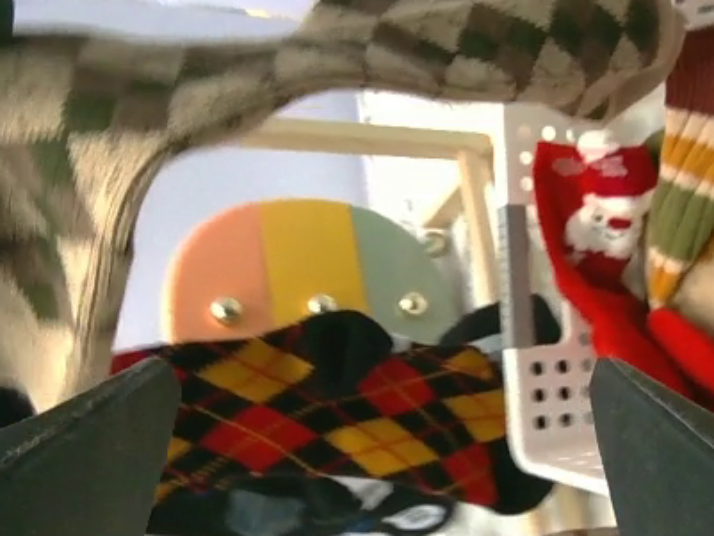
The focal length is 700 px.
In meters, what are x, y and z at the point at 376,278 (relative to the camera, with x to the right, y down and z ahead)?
(0.017, 0.009, 0.594)

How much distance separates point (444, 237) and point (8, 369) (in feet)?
1.642

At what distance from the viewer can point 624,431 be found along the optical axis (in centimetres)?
12.3

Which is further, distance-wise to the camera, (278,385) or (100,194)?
(278,385)

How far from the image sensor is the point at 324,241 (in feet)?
1.976

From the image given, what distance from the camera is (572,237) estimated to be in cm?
36.7

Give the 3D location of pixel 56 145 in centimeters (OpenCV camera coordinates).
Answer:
(-6.2, -2.6, 15.1)

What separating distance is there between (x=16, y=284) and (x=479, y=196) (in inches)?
15.55

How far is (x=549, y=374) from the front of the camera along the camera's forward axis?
37.6 cm

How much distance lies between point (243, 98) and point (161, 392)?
0.202ft

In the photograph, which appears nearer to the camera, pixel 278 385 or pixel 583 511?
pixel 278 385

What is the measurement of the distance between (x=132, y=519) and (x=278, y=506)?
414 millimetres

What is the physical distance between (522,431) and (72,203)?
0.281m

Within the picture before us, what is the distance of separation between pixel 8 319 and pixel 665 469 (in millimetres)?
149

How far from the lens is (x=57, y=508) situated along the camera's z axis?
4.02 inches

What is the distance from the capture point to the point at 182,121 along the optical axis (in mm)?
143

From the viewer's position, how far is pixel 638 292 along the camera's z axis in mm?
351

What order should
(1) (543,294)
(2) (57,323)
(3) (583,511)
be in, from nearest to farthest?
(2) (57,323), (1) (543,294), (3) (583,511)

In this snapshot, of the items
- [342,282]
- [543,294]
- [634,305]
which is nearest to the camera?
[634,305]

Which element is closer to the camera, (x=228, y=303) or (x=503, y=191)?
(x=503, y=191)

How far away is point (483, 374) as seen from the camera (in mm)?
418

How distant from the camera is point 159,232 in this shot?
0.792 m

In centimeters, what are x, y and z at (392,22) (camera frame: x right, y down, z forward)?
(0.8, -5.3, 15.1)
